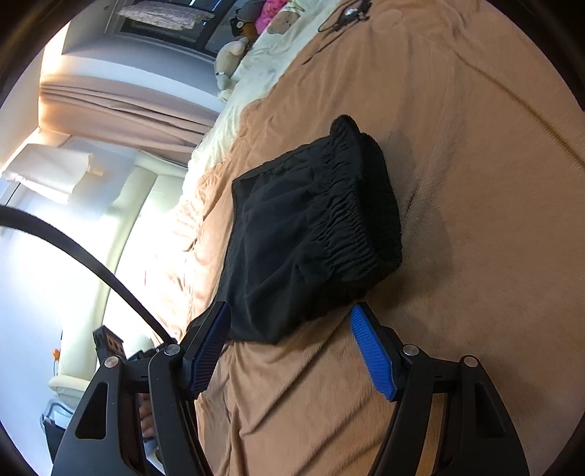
Quick one: depth of the surface at (113, 231)?
Options: 211.2 centimetres | 107.3 centimetres | 817.4 centimetres | 415.5 centimetres
Answer: 107.3 centimetres
Quick one: depth of the surface at (189, 122)?
Options: 27.5 centimetres | 55.1 centimetres | 110.5 centimetres | 221.6 centimetres
Answer: 110.5 centimetres
Quick one: depth of the surface at (128, 214)?
Options: 394.0 centimetres | 116.6 centimetres | 214.4 centimetres | 724.2 centimetres
Answer: 116.6 centimetres
